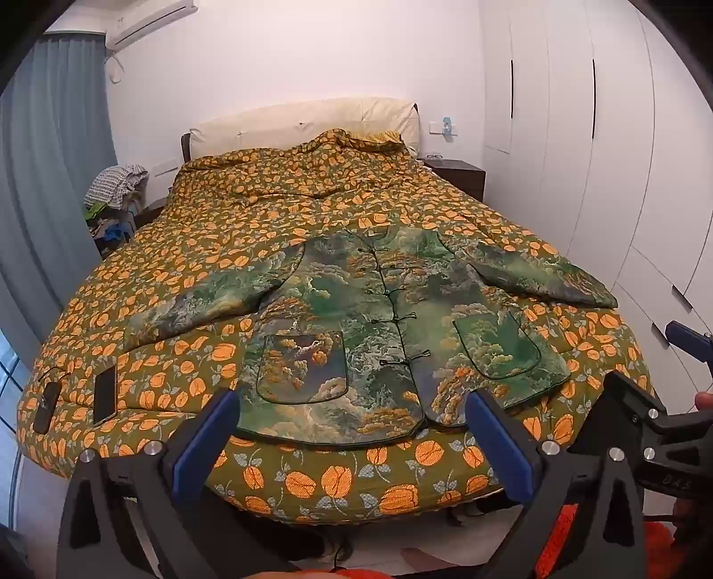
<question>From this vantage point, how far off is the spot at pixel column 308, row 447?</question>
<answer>About 0.335 metres.</answer>
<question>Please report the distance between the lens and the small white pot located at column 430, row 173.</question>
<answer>Not visible.</answer>
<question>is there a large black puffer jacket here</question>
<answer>No.</answer>
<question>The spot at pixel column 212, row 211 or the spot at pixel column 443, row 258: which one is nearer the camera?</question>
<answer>The spot at pixel column 443, row 258.</answer>
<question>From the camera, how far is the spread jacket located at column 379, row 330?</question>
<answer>About 0.489 metres.</answer>
